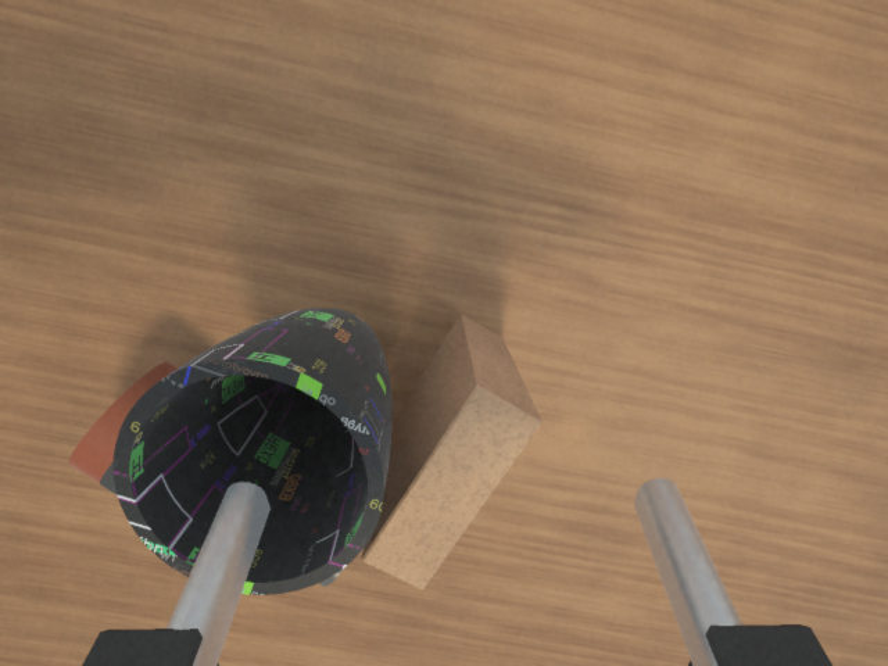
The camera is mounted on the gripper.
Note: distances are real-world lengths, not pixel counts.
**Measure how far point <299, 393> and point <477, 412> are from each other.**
13cm.

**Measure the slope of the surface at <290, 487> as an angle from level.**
86°.

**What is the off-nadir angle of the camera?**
16°.

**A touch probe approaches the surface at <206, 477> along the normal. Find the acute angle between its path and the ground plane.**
2°.

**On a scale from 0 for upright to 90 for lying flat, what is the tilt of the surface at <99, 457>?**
86°.

